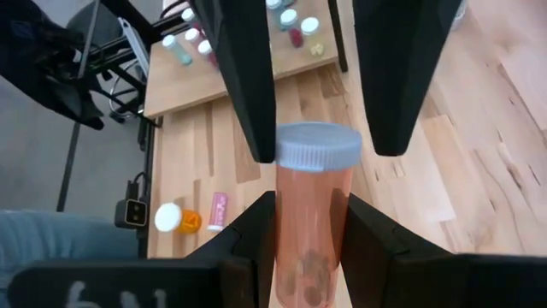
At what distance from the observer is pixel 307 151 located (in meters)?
0.08

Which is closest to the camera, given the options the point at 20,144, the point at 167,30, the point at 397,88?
the point at 397,88

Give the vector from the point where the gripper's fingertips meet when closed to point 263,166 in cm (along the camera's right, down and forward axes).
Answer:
(-3.4, -0.1, 36.6)

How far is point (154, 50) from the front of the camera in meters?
0.62

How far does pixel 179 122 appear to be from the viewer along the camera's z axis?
579 mm

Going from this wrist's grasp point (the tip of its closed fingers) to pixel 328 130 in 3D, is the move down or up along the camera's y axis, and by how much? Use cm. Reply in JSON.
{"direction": "up", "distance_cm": 2.7}

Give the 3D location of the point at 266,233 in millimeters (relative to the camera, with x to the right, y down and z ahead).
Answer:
(-3, 21, 77)

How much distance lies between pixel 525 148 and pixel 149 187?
0.61 meters

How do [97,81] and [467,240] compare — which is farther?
[97,81]

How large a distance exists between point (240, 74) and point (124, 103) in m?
2.03

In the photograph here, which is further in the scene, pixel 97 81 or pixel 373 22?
pixel 97 81

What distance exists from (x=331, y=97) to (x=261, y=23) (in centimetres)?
42.9

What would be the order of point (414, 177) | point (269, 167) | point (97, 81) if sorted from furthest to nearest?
point (97, 81) > point (269, 167) > point (414, 177)

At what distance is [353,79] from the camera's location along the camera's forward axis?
47.6cm

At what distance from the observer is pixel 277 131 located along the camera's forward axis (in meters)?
0.09

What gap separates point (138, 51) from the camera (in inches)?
24.63

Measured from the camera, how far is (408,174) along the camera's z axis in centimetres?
39.2

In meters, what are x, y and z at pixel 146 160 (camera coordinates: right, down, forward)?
(-0.271, 0.009, 0.572)

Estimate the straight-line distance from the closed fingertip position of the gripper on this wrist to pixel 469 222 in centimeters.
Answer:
34.1

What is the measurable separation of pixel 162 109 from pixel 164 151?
85 mm

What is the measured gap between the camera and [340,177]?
0.08 meters

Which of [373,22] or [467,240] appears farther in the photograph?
[467,240]

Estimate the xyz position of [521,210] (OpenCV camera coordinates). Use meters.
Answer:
(0.299, 0.067, 0.335)

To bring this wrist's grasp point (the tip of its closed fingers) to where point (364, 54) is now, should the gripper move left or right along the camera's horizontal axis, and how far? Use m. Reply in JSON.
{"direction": "right", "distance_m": 0.021}

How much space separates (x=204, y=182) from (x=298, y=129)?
17.45 inches

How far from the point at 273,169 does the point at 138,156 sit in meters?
1.54

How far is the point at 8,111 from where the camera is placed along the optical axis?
2.47m
